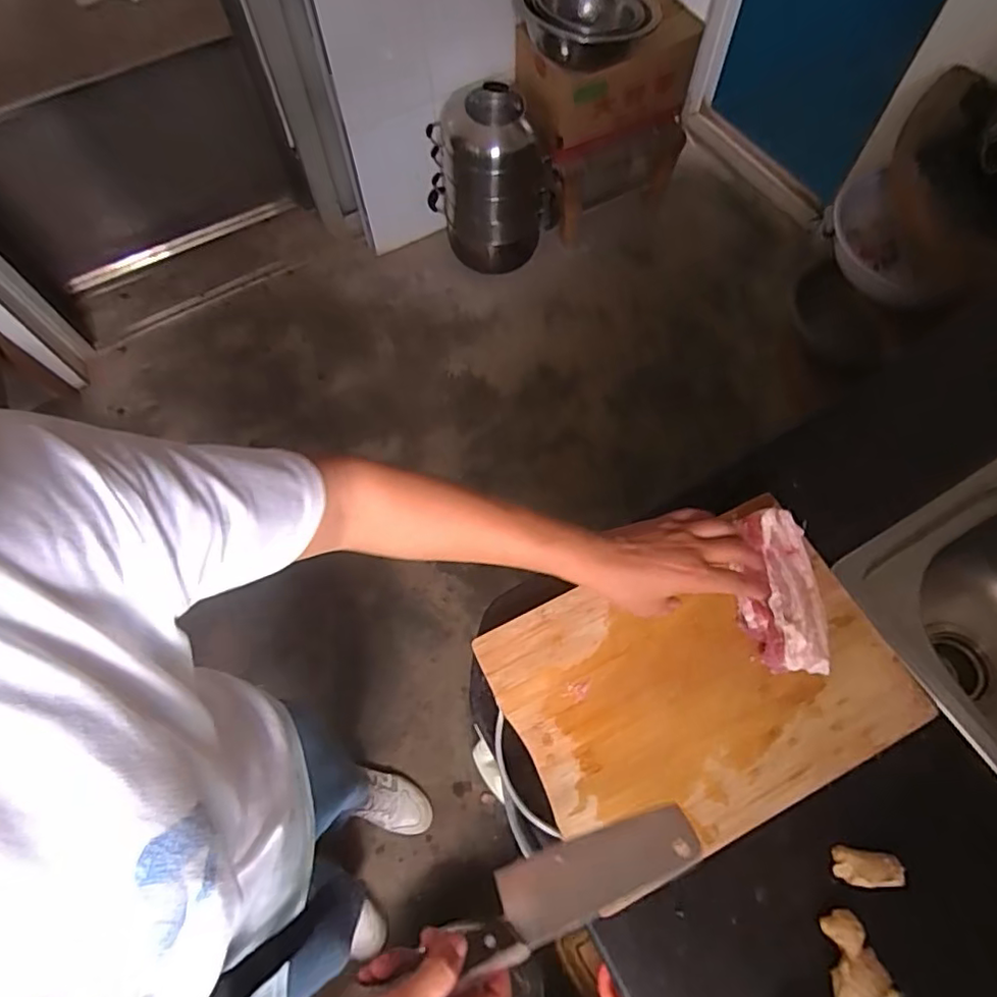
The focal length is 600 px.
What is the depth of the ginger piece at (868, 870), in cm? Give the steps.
Endpoints: (831, 864), (905, 876)
Actual span: about 6.0 cm
Apparent span = sqrt((905 - 831)^2 + (876 - 864)^2) = 75 px
Depth = focal length * actual span / apparent span = 600 * 6.0 / 75 = 48.0 cm
